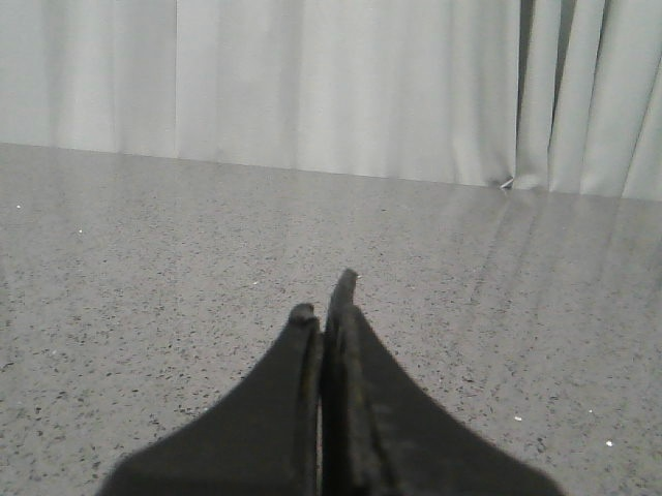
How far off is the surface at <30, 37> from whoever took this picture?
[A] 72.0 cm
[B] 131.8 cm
[A]
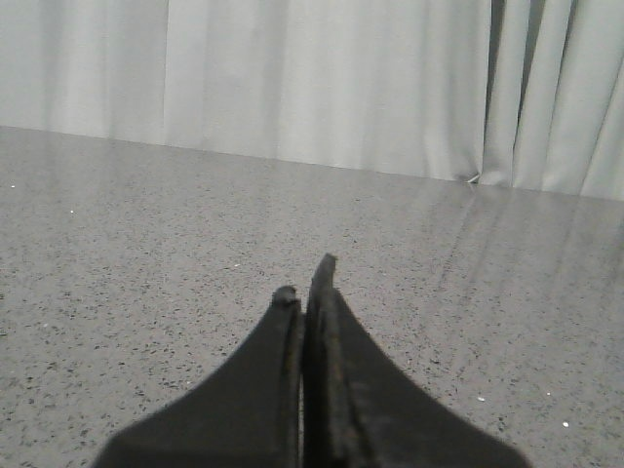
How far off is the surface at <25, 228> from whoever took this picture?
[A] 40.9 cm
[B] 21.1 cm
[A]
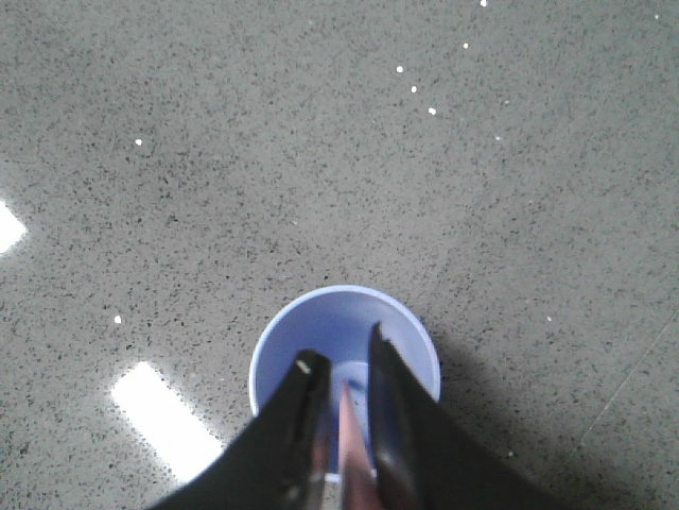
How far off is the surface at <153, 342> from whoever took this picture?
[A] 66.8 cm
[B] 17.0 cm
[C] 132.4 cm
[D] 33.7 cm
[D]
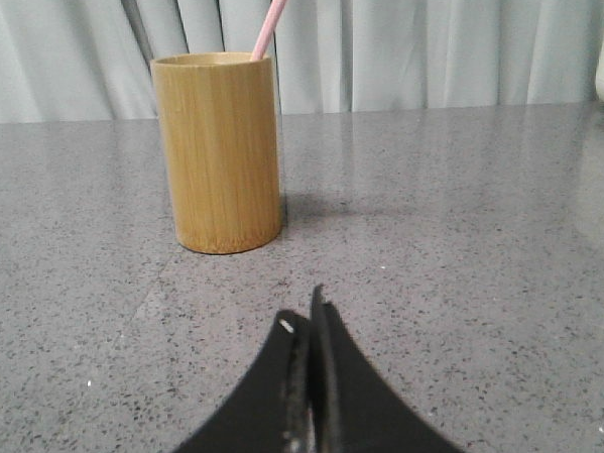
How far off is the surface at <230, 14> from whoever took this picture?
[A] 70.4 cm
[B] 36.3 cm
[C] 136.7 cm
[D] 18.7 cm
[A]
